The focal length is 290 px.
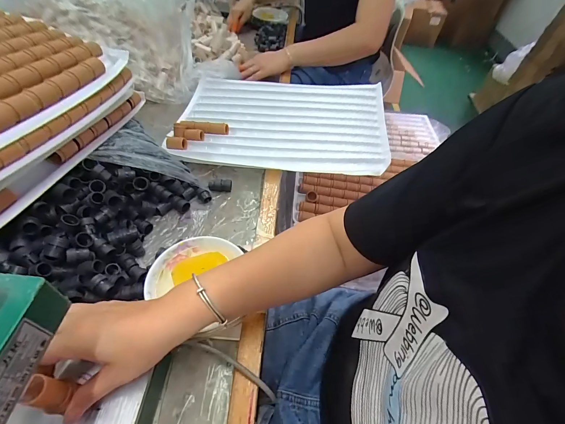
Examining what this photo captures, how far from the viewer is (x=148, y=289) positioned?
14.45 inches

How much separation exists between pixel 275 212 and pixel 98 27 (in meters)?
0.645

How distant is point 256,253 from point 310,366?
0.678 ft

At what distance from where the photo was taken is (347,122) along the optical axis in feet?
2.039

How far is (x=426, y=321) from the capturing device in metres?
0.225

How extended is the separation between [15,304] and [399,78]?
187.2 cm

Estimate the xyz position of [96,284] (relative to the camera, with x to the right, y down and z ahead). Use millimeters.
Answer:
(-223, 87, 346)

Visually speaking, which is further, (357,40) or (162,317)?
(357,40)

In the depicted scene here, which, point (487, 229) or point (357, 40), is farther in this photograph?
point (357, 40)

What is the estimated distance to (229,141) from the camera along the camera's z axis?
590 millimetres

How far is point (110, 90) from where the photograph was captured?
445 mm

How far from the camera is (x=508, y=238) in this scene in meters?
0.180

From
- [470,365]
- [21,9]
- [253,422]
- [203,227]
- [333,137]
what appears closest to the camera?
[470,365]

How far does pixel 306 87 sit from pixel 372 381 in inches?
25.50

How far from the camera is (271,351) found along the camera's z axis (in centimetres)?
42.8

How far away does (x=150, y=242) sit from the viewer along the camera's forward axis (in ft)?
1.462

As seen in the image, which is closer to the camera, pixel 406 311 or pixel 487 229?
pixel 487 229

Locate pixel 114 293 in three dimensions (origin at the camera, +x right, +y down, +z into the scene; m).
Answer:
(-0.214, 0.104, 0.367)

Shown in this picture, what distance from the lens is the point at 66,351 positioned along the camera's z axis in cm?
23.3

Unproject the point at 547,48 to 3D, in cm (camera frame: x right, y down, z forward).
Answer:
(142.5, -88.0, 155.0)

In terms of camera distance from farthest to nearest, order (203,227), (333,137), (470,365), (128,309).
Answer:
(333,137) → (203,227) → (128,309) → (470,365)

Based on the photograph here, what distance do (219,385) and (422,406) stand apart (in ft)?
0.720

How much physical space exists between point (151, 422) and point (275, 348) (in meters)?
0.181
